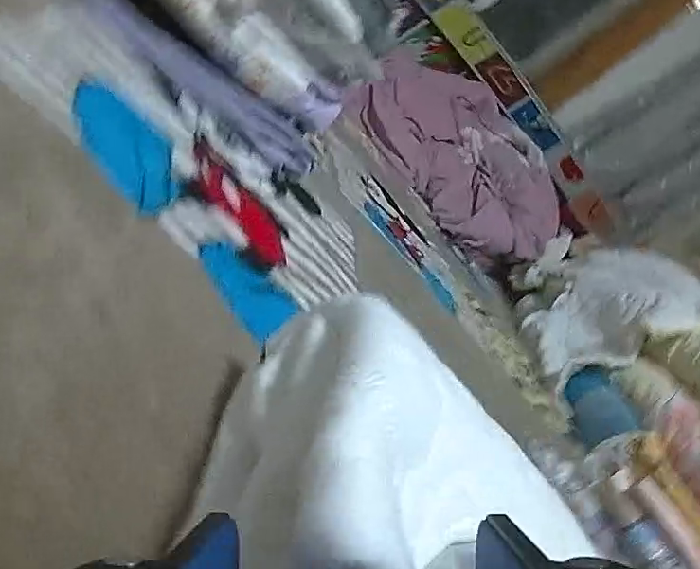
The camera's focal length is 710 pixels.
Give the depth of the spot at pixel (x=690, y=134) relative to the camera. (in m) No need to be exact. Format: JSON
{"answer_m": 1.92}
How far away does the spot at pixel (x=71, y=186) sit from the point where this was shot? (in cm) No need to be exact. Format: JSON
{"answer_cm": 27}
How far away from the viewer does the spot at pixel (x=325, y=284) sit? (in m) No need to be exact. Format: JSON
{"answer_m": 0.48}
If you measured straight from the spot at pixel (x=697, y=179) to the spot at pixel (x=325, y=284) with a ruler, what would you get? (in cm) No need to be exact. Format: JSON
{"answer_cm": 187}
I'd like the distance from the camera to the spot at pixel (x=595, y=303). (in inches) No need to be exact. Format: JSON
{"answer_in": 54}
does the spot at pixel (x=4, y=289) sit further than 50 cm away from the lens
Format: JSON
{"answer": false}
